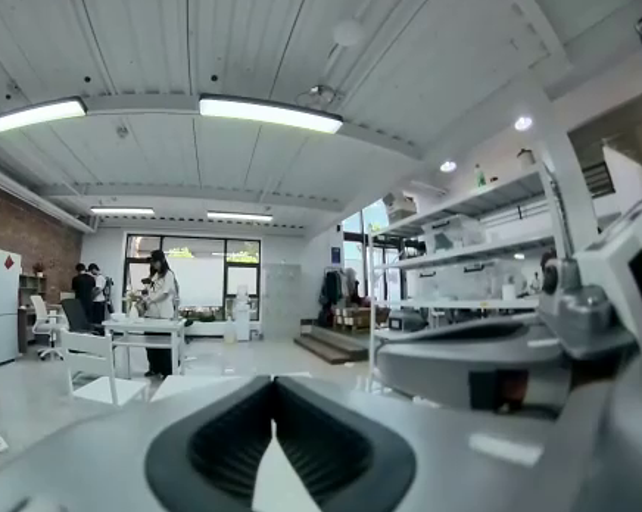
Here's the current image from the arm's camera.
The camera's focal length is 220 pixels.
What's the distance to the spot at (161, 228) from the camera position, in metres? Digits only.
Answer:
4.09
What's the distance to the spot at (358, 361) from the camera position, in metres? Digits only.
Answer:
3.39
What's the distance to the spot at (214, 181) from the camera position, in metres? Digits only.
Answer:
3.13
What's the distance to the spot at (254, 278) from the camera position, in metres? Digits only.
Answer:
4.88
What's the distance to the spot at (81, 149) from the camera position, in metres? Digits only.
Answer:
1.60
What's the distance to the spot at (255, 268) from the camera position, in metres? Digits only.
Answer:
4.91
